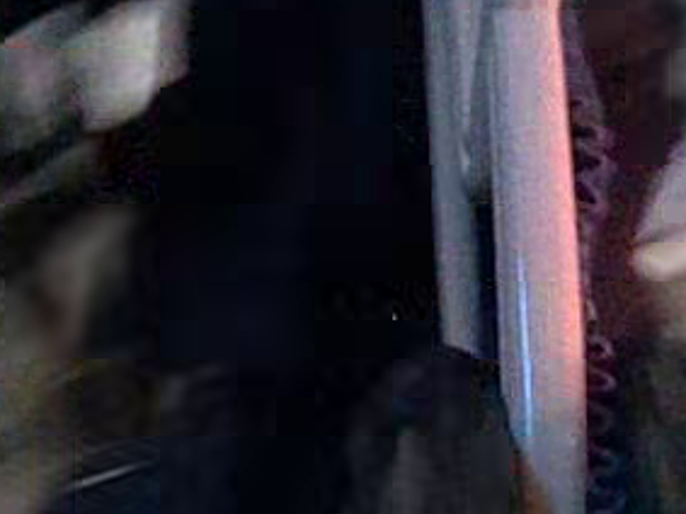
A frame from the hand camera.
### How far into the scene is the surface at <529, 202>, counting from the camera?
Around 8.0 centimeters.

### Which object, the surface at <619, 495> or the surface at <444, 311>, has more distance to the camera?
I think the surface at <444, 311>.

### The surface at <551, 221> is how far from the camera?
About 7.9 centimeters.

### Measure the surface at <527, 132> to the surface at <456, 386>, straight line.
Estimated: 2.2 centimeters.

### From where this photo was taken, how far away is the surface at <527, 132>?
It's about 8.2 centimeters away.

